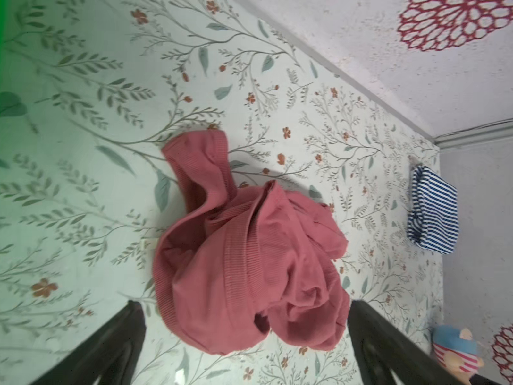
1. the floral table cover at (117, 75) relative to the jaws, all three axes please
Looks like 12.5 cm to the left, 8.7 cm up and 16.9 cm forward.
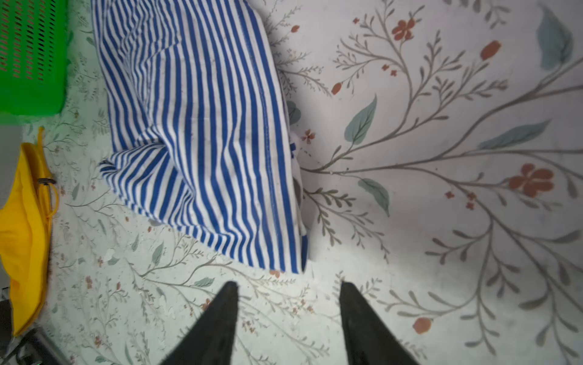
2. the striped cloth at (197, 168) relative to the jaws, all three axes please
Looks like 7.4 cm to the left, 1.9 cm up and 9.2 cm forward.
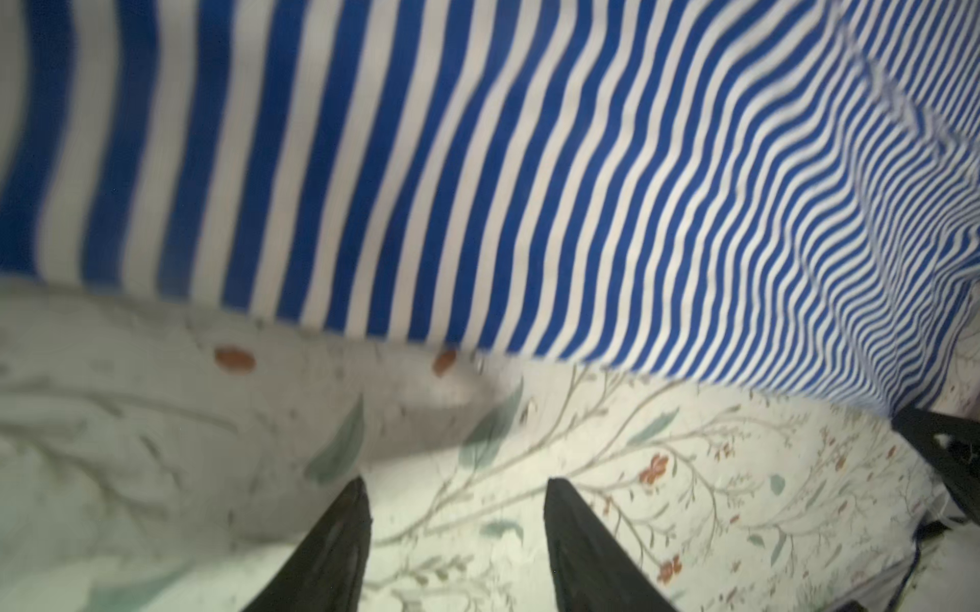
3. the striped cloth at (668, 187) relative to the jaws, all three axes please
Looks like 6.4 cm to the right, 7.0 cm up and 4.6 cm forward.
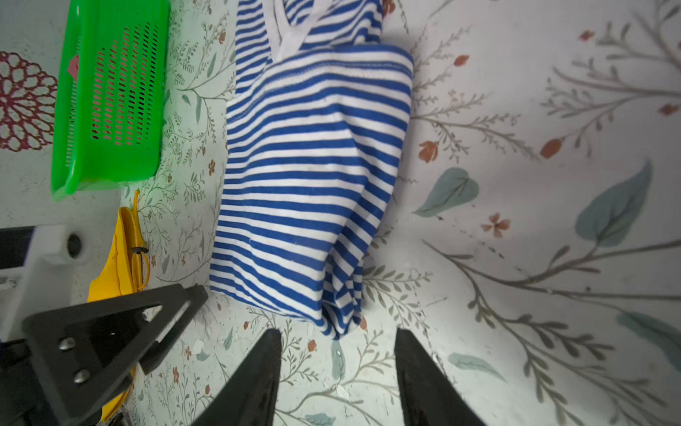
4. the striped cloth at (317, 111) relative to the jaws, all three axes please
Looks like 1.1 cm to the left, 7.0 cm up and 9.7 cm forward.
